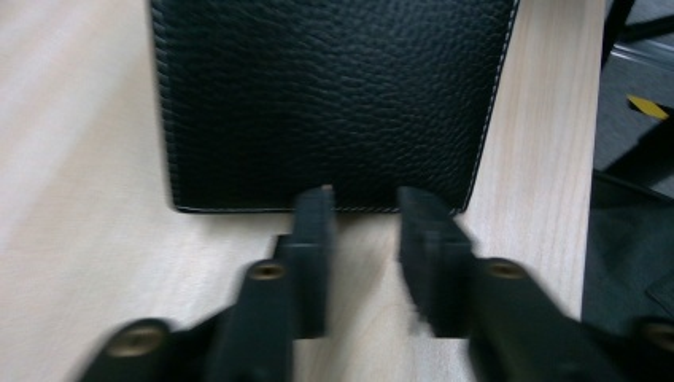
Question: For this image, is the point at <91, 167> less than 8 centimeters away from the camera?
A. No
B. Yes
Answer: A.

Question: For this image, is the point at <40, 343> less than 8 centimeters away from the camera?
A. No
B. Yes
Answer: A.

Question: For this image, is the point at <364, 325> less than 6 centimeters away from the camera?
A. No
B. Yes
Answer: A.

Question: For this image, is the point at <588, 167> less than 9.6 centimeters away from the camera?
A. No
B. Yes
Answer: A.

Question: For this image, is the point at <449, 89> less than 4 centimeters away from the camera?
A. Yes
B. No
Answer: B.

